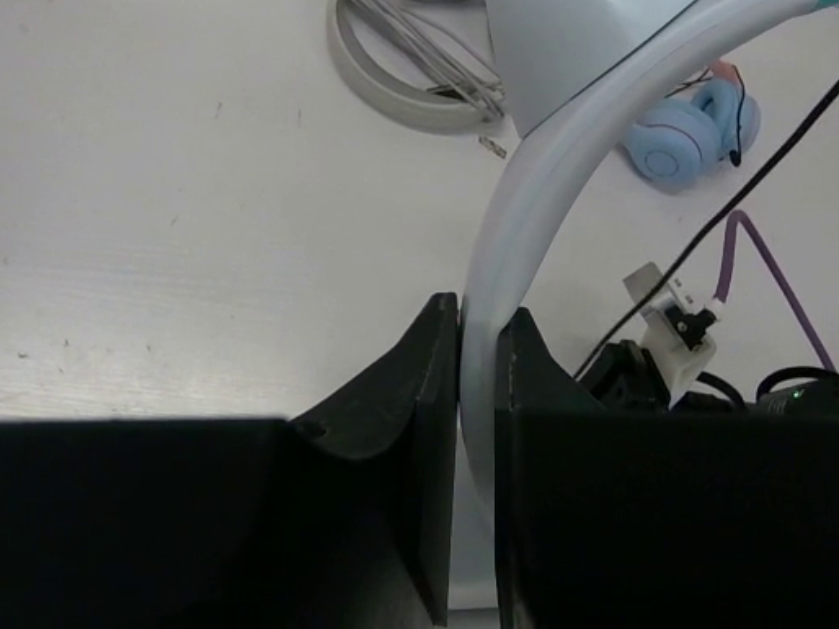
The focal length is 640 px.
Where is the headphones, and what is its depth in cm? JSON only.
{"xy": [683, 138], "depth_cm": 59.1}
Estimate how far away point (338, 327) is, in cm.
50.3
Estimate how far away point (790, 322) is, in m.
0.66
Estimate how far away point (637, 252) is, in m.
0.62
